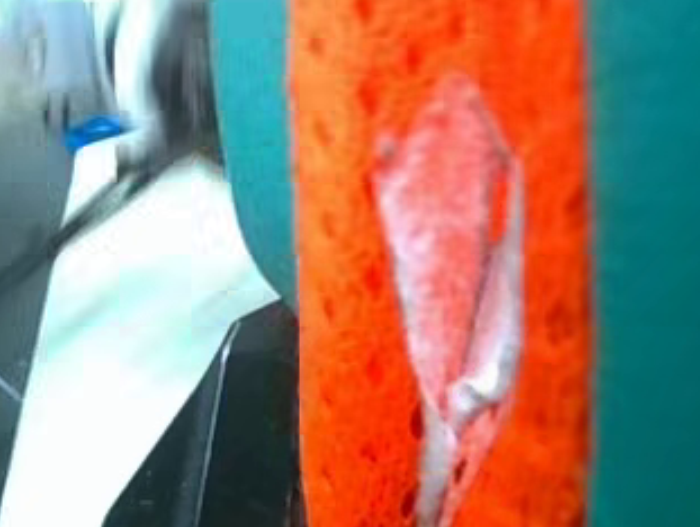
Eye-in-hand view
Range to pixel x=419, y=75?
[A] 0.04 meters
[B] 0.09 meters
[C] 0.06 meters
C
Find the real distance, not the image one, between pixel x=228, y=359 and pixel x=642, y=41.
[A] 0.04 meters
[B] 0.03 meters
A
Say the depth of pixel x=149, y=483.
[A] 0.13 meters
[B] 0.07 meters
B
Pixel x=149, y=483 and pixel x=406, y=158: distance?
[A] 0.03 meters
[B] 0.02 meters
A
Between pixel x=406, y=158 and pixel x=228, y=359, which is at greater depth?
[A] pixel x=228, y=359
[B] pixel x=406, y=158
A
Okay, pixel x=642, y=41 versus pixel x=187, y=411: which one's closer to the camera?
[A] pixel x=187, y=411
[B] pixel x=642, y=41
B
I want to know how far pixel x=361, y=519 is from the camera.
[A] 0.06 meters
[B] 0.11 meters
A
